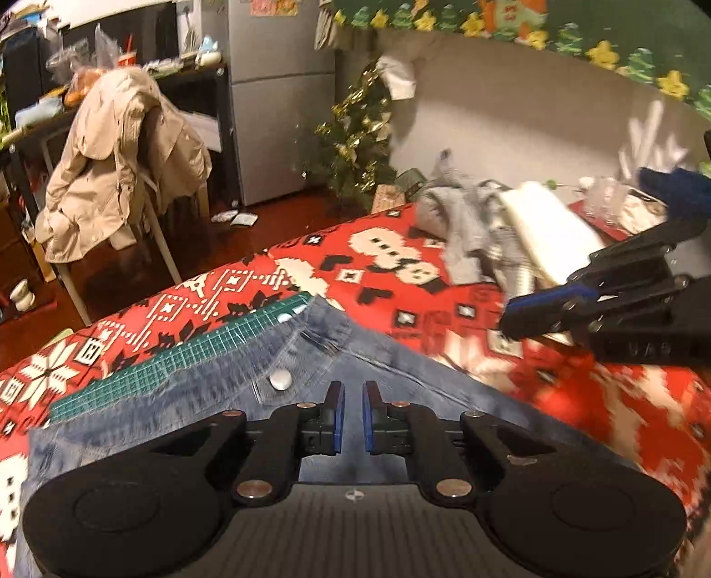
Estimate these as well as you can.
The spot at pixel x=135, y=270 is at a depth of 122.1 cm.
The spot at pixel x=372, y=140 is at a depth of 131.6 cm.
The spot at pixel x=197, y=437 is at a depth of 7.3 cm.
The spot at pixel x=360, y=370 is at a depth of 25.7 cm.
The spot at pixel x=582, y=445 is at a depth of 20.2 cm.
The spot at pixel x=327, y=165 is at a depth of 146.7 cm.
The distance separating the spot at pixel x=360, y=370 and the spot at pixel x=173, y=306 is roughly 21.7 cm.
